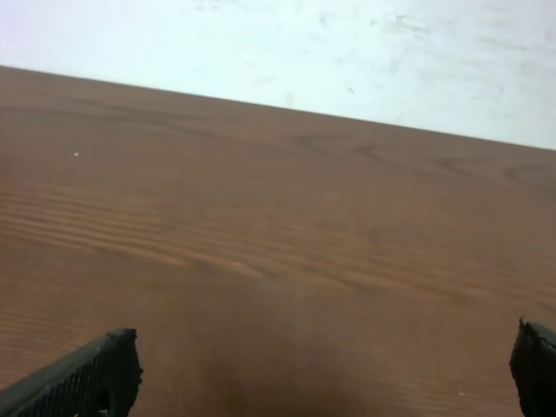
- Estimate how far pixel <46, 168> lies from the white wall at pixel <351, 50> in the physical scene.
- roughly 15.6 in
- For my depth test, please say which of pixel <61, 219> and pixel <225, 28> is the farther object.
- pixel <225, 28>
- Pixel <218, 113> to pixel <288, 138>, how far?
- roughly 4.5 in
- Say which is nearer to the lens: the white wall at pixel <351, 50> or pixel <146, 196>.
- pixel <146, 196>
- What's the camera's distance to pixel <441, 56>?
- roughly 20.3 in
- Which of pixel <288, 138> and pixel <46, 168> is at the front, depth-wise?
- pixel <46, 168>
- what depth is pixel <218, 113> at
- roughly 22.3 in
- What distance separates pixel <146, 196> from pixel <225, 28>?
- roughly 11.1 in
